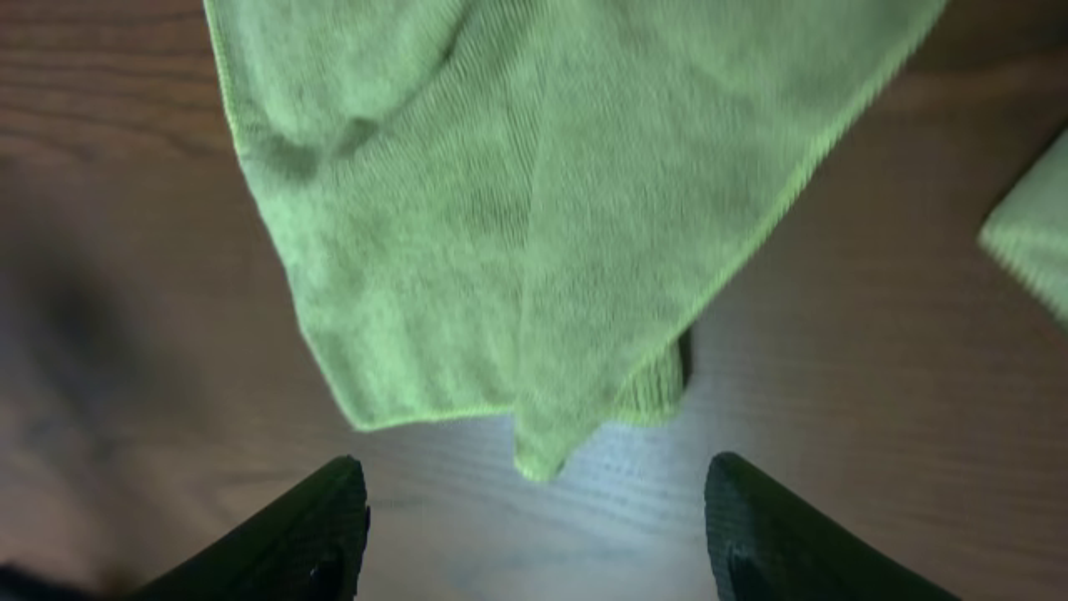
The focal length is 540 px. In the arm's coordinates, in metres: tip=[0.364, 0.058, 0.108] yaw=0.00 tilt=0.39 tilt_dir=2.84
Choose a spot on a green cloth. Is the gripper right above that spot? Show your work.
Green cloth: pixel (528, 164)
Going straight down, the gripper lands at: (641, 311)
Error right in the picture ≈ -0.046 m
Error up in the picture ≈ 0.047 m
Picture right, in the arm's axes = (cos(yaw), sin(yaw)) = (cos(0.00), sin(0.00)) = (1.000, 0.000)
Picture up, in the arm's axes = (-sin(yaw), cos(yaw)) = (0.000, 1.000)
Move = error right × picture right + error up × picture up = -0.046 × (1.000, 0.000) + 0.047 × (0.000, 1.000) = (-0.046, 0.047) m
Goal = tip + move = (0.364, 0.058) + (-0.046, 0.047) = (0.318, 0.105) m
Length of the move = √((-0.046)² + 0.047²) = 0.066 m
Lined up (within 0.02 m)? 0.066 ≥ 0.02, so no
